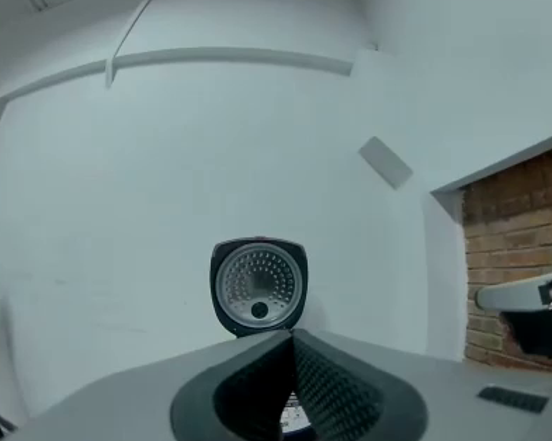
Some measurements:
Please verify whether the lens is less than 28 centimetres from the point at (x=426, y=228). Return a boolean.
False
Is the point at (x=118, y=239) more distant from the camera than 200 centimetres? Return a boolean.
False
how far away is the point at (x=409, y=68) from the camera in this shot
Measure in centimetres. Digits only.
75.1
